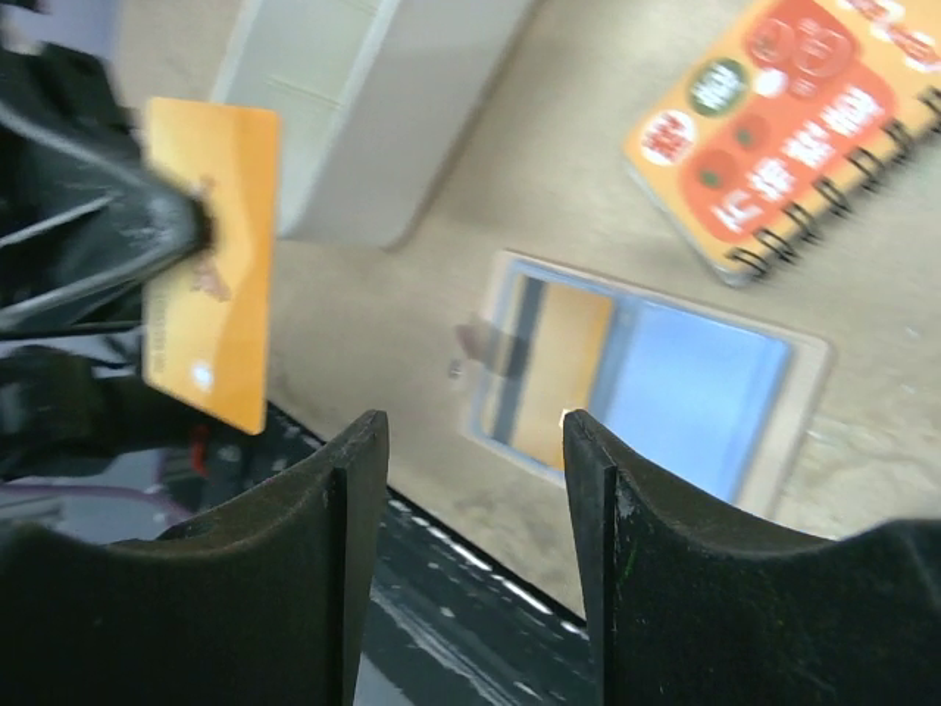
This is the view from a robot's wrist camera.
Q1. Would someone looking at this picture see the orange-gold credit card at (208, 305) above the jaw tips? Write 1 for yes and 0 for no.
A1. 1

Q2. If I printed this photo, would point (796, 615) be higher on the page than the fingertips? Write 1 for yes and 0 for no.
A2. 0

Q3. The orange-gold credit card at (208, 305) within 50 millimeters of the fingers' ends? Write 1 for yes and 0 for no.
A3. 0

